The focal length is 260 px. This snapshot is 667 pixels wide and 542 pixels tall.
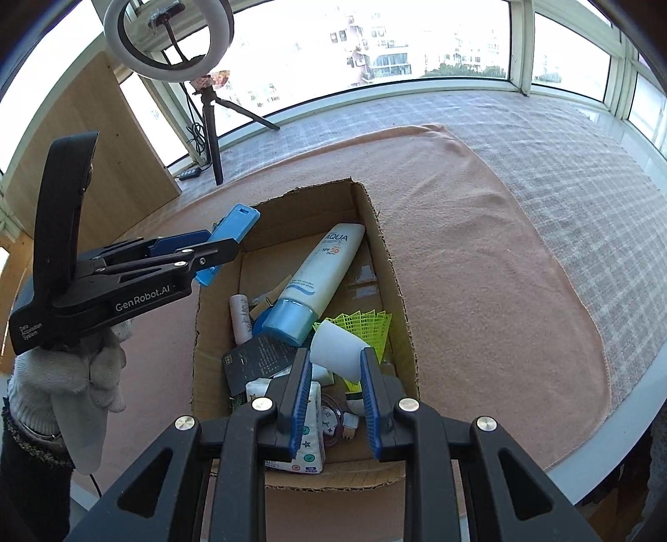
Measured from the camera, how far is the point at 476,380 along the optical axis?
188mm

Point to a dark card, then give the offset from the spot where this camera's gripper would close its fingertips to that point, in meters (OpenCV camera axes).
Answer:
(256, 358), offset (-0.069, 0.024, 0.082)

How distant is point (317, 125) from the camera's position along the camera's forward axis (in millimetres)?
445

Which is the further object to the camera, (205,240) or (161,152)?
(161,152)

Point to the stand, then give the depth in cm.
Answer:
(231, 233), 19.3 cm

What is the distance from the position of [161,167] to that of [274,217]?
1.155 ft

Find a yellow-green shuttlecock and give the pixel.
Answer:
(367,325)

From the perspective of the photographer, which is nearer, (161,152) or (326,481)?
(326,481)

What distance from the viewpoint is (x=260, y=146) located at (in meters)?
0.456

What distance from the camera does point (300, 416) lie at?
0.078 meters

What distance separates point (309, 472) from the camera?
0.157m

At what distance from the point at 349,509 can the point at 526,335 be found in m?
0.224

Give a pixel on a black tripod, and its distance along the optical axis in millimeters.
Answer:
[210, 124], 352 millimeters

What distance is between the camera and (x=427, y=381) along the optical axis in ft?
0.651

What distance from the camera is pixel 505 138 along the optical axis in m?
0.326

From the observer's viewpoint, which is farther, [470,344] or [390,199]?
[390,199]

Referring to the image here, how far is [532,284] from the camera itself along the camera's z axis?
8.27 inches

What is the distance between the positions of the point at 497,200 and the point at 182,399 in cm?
44.6

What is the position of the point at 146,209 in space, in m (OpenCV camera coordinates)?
(-0.422, -0.180, 0.444)

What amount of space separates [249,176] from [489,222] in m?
0.374

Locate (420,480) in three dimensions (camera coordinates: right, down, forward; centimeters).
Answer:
(2.0, 4.5, 4.6)

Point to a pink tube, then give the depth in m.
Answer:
[239,319], 0.239 m

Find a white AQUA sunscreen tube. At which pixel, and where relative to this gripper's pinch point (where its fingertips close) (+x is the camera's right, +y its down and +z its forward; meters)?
[323,271], offset (-0.011, -0.052, 0.092)
